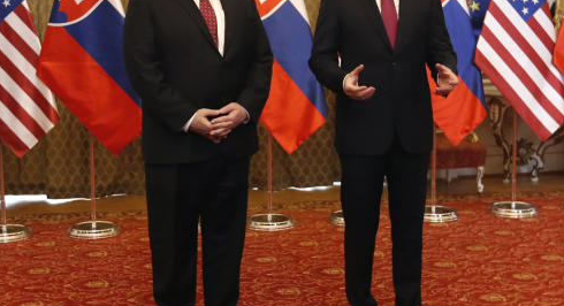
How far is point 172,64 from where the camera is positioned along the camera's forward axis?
10.9 ft

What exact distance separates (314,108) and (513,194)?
5.44 ft

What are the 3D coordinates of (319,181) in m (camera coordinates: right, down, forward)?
(0.32, 0.25, 7.77)

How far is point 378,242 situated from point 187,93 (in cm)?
244

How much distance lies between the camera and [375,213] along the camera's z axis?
3.57m

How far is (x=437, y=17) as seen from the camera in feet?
11.7

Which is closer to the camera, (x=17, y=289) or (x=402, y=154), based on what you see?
(x=402, y=154)

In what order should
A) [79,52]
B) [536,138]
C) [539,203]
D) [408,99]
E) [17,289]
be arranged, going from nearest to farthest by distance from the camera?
[408,99] < [17,289] < [79,52] < [539,203] < [536,138]

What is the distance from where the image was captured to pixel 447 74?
132 inches

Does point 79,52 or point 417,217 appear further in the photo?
point 79,52

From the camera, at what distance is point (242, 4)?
344 cm

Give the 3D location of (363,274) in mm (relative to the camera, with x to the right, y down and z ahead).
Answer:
(320, 483, 3563)

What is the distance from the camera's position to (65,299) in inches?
168

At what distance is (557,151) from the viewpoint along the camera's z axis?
8498 mm

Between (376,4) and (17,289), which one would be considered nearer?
(376,4)

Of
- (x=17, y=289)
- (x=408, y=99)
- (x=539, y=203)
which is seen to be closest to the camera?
(x=408, y=99)

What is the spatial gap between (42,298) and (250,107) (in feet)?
5.42

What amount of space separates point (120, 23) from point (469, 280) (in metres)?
2.66

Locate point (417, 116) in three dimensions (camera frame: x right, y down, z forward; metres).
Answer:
(0.52, -0.14, 3.44)

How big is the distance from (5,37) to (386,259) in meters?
2.75

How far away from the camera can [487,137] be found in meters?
8.27

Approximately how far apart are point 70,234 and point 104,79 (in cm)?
106

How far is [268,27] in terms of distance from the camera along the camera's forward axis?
19.2 ft
